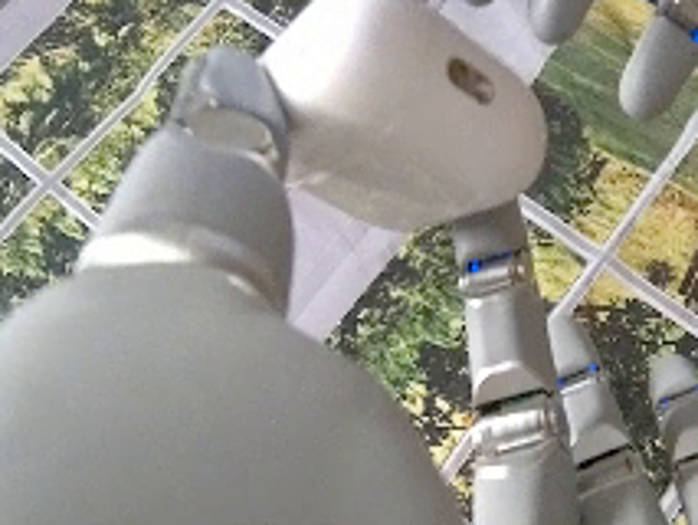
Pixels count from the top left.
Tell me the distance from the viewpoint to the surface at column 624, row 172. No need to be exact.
It's roughly 0.52 metres from the lens.
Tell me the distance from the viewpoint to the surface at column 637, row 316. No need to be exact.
It's roughly 0.47 metres from the lens.
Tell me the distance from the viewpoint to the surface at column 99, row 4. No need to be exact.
It's roughly 0.73 metres from the lens.
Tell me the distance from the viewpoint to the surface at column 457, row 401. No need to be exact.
It's roughly 0.49 metres from the lens.
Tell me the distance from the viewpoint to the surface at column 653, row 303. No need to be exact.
It's roughly 0.47 metres from the lens.
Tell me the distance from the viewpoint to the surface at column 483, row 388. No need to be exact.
It's roughly 0.13 metres from the lens.
